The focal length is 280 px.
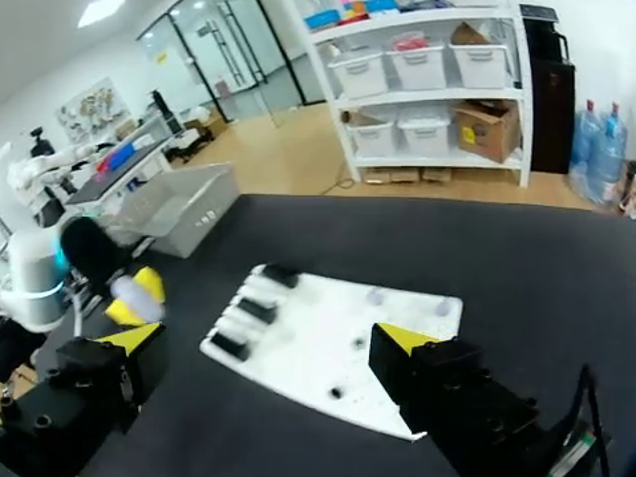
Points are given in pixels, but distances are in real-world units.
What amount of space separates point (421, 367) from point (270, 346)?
0.908ft

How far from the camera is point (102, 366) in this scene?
5.5cm

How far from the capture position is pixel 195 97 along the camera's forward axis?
13.261 ft

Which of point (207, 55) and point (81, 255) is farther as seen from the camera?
point (207, 55)

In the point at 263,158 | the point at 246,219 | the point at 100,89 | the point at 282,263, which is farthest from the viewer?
the point at 100,89

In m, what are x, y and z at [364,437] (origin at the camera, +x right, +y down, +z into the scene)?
(0.051, 0.188, 0.216)

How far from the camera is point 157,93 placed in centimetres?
318.9

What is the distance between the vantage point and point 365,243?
405 millimetres

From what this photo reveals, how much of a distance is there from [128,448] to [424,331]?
41.0 cm

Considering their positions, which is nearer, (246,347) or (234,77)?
(246,347)

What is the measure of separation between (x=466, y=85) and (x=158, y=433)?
5.400ft

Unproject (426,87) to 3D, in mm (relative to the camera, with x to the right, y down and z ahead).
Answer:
(591, -766, 1228)

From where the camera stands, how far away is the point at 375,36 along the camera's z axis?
144.6 cm

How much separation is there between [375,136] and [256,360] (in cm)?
156.6

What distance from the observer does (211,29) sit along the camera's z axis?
9.822ft

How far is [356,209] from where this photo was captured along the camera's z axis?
0.47 metres

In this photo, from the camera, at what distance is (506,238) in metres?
0.32

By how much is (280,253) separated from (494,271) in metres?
0.32

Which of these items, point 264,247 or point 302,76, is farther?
point 302,76

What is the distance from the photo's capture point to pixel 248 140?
3.25 m

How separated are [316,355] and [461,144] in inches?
63.36

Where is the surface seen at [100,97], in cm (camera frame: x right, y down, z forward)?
(-343.9, -230.4, 309.4)

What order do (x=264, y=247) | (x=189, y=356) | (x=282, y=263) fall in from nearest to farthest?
1. (x=189, y=356)
2. (x=282, y=263)
3. (x=264, y=247)
